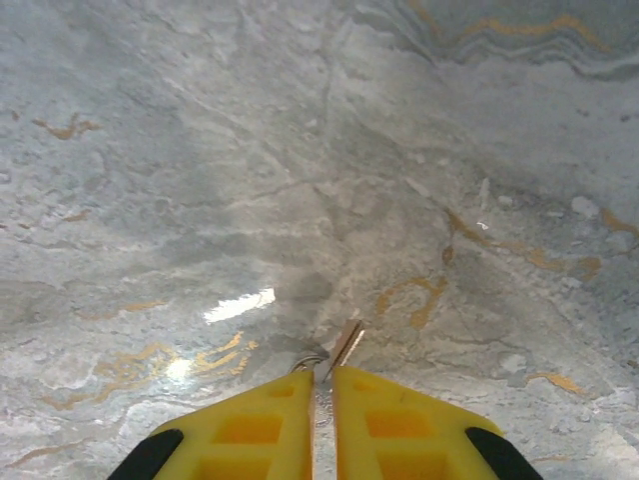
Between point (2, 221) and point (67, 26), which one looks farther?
point (2, 221)

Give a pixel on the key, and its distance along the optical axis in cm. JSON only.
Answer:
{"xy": [346, 343], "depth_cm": 10.0}

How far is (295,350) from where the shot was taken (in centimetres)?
10.3

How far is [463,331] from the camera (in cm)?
9.4

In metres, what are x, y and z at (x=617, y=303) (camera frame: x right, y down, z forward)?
(0.067, 0.014, 0.087)

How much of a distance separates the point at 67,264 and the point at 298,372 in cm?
6.8

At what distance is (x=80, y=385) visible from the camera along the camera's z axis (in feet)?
0.391

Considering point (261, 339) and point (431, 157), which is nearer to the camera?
point (431, 157)

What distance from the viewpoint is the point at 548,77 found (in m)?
0.072

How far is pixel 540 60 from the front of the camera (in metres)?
0.071

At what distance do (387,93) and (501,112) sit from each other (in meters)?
0.022

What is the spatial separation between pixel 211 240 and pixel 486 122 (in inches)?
2.61

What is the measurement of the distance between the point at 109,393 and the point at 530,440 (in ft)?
0.402

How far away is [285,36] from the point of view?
0.076m

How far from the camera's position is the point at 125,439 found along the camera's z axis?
0.126m

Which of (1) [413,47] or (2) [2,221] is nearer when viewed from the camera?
(1) [413,47]

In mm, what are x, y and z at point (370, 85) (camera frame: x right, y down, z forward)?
(10, -31, 77)

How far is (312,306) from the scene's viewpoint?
9.7cm
